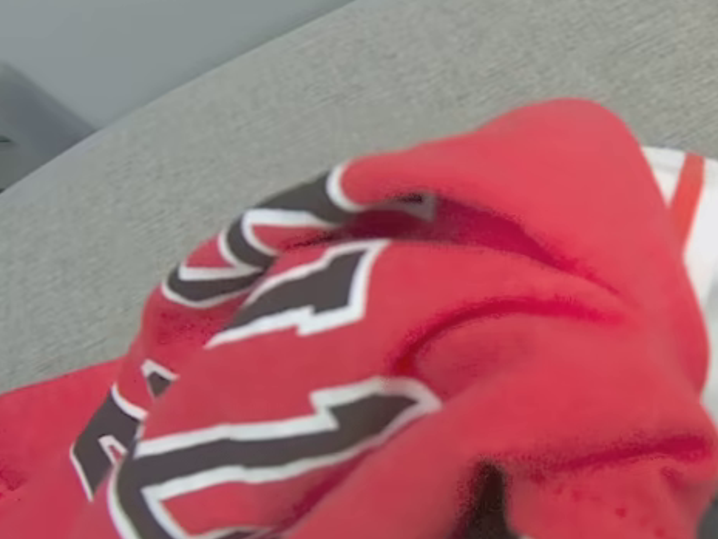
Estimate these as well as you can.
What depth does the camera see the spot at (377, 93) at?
Roughly 30.6 cm.
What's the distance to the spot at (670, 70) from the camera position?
Roughly 25.6 cm.
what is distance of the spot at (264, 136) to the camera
Roughly 32.0 cm.
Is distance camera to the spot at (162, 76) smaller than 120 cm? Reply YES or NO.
YES.
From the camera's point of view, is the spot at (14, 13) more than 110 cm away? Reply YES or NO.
NO.
